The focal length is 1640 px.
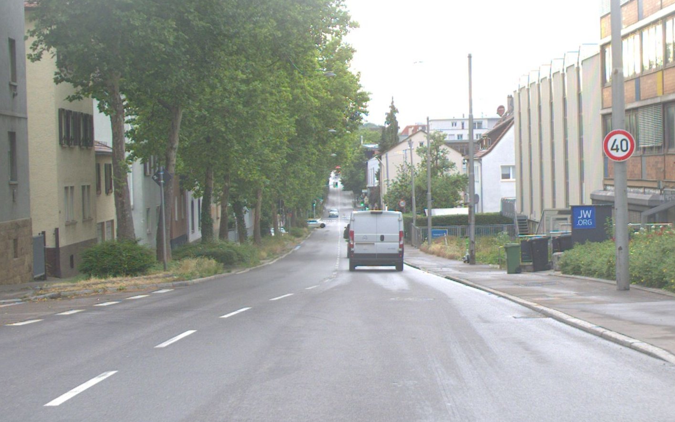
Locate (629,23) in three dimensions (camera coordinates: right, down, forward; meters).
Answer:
(13.34, -8.50, 74.57)

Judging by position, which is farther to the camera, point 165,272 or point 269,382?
point 165,272

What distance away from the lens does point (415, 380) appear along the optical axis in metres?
14.7

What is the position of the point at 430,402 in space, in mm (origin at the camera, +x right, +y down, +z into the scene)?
(737, 1512, 12983)

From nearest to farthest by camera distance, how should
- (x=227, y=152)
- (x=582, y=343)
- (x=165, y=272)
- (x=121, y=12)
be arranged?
(x=582, y=343) → (x=121, y=12) → (x=165, y=272) → (x=227, y=152)

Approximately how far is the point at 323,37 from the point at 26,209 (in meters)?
16.3

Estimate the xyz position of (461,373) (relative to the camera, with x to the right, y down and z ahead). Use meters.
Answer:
(1.16, 1.52, 15.40)

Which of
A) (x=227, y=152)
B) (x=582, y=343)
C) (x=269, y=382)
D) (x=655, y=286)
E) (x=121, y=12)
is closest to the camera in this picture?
(x=269, y=382)

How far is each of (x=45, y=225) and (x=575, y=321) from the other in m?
34.4

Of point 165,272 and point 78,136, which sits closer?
point 165,272

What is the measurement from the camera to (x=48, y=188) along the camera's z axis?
61.0m

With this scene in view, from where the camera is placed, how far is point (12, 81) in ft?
166

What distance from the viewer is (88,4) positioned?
39310 mm

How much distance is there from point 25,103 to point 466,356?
3700cm

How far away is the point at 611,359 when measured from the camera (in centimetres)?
1692

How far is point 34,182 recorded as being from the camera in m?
53.5

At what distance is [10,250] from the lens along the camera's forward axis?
49824mm

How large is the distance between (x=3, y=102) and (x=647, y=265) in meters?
23.4

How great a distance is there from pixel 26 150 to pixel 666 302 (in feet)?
102

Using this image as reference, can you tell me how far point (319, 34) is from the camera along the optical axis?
63570mm

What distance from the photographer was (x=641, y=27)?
233ft

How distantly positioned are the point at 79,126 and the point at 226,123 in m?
6.70

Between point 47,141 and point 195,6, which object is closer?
point 195,6
